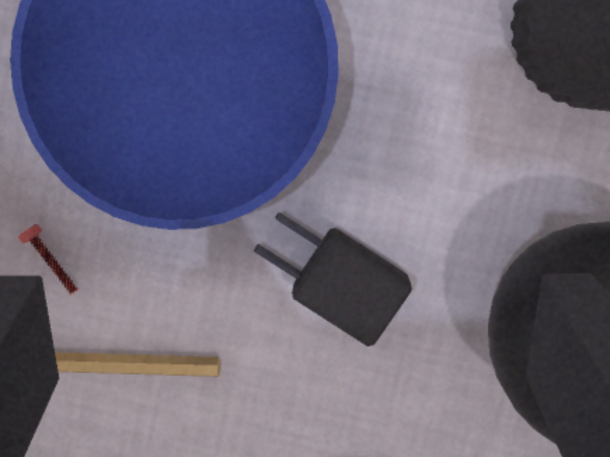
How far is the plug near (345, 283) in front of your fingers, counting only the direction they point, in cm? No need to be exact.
8 cm
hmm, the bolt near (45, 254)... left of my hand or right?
left
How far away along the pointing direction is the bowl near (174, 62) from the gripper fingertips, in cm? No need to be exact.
12 cm
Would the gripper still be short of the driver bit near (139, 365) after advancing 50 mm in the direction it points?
yes
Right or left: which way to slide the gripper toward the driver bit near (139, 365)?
left
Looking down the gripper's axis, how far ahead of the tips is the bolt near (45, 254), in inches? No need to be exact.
4 in
